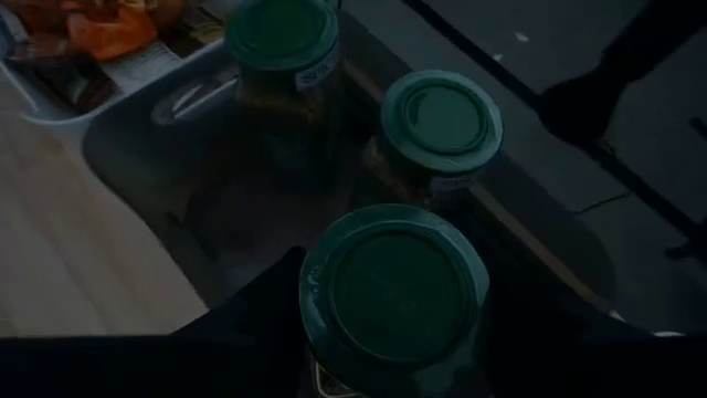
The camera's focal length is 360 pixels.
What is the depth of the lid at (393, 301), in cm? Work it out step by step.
Real size ≈ 4.1 cm
Edge pixels: (299, 301), (484, 301)
Size in the image = 484 - 299 = 185 px
Depth = focal length × real size / size in the image = 360 × 4.1 / 185 = 8.0 cm
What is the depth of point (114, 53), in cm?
21.9
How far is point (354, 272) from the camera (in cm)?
8.1
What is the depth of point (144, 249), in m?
0.21
